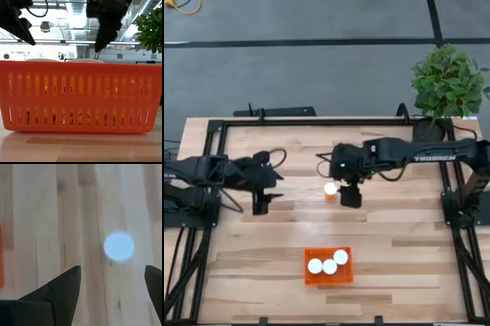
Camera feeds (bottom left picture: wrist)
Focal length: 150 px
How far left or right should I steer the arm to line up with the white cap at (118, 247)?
1.8cm to the right
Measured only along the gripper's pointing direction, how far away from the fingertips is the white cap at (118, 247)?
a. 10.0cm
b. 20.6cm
a.
